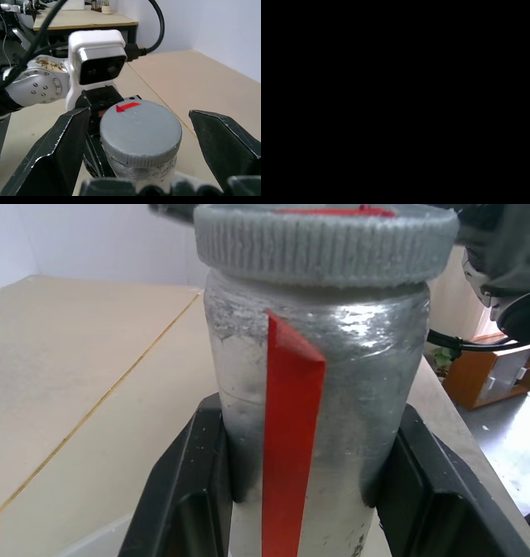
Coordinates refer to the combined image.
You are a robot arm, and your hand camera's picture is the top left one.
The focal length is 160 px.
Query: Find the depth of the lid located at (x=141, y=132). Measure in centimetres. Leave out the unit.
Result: 8.8
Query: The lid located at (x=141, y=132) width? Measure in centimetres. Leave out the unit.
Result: 4.6
